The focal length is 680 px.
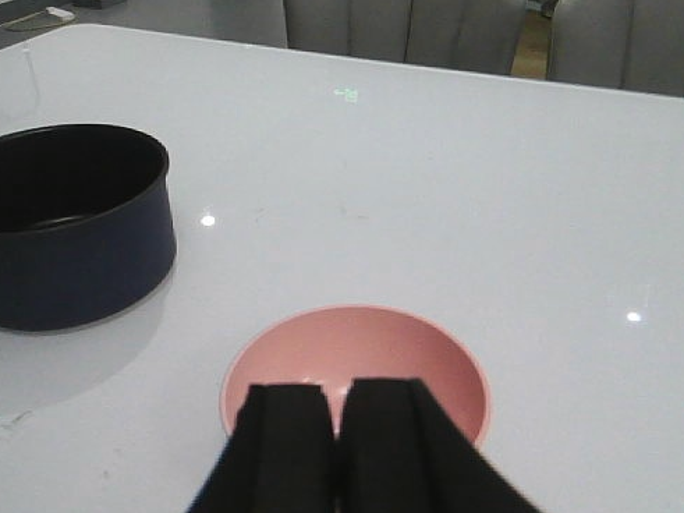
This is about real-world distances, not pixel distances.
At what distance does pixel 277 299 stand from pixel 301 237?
8.5 cm

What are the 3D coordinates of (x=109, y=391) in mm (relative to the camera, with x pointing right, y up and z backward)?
(-145, -84, -425)

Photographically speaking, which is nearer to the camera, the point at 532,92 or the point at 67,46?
the point at 532,92

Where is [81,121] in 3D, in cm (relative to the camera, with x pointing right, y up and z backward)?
(-30.0, 15.5, -78.3)

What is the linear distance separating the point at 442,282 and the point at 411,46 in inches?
39.74

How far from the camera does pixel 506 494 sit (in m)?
0.083

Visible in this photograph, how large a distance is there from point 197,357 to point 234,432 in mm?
362

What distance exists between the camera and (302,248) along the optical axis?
558 millimetres

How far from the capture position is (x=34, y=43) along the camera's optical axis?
1027 millimetres

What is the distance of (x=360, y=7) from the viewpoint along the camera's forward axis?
1405 mm

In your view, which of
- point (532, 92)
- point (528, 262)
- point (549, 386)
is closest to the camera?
point (549, 386)

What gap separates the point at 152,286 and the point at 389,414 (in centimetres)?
42.6

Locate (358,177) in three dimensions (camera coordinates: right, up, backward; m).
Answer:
(0.016, 0.076, -0.661)

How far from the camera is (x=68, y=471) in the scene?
0.376 meters

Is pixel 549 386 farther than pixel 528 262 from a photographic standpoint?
No

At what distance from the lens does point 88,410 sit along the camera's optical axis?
412 mm

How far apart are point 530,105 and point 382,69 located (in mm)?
213

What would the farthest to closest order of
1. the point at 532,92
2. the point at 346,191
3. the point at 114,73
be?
the point at 114,73 → the point at 532,92 → the point at 346,191

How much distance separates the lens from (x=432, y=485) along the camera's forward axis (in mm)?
88

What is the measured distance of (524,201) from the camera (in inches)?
24.43

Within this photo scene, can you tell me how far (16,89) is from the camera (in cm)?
87.1

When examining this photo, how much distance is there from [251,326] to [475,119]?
42.3 centimetres

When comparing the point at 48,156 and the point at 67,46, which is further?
the point at 67,46
